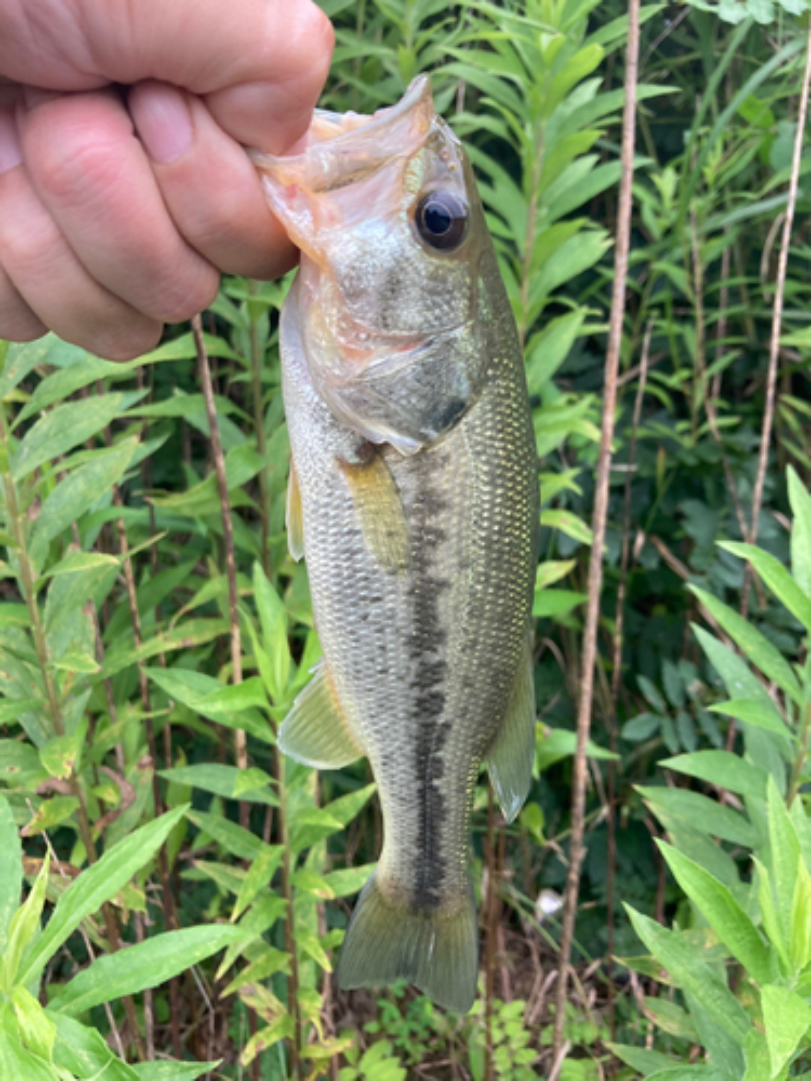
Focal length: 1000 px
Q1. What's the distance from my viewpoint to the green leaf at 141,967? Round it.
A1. approx. 0.32 m

